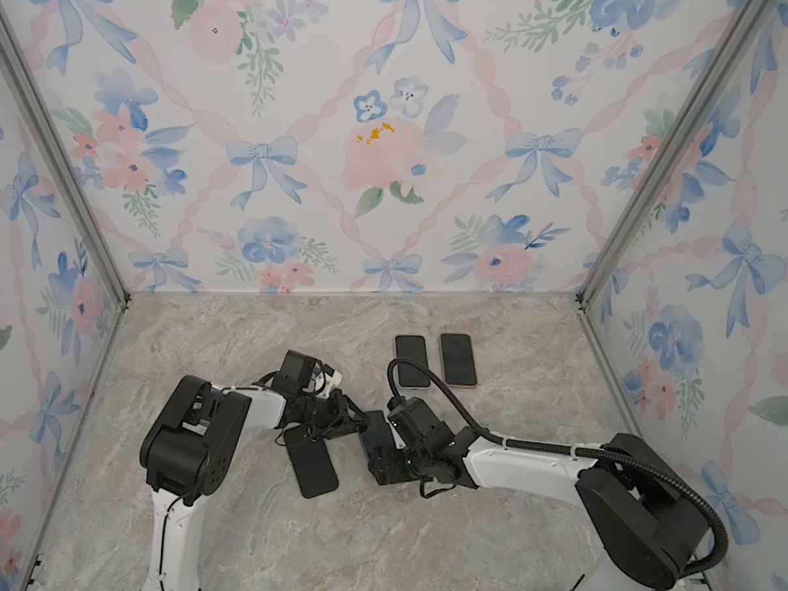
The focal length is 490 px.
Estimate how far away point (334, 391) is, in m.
0.937
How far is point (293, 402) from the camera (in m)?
0.780
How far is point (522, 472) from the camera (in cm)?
58.5
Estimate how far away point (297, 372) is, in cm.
86.3
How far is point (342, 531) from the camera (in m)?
0.870
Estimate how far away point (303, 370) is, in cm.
87.2
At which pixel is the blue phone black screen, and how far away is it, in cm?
(411, 350), 112.2 cm
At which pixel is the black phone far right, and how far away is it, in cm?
(458, 369), 108.6 cm
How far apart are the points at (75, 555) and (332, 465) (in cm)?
47.4
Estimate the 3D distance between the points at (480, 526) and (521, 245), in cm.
65.8
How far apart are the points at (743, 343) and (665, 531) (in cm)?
51.6
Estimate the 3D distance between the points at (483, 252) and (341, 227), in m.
0.352
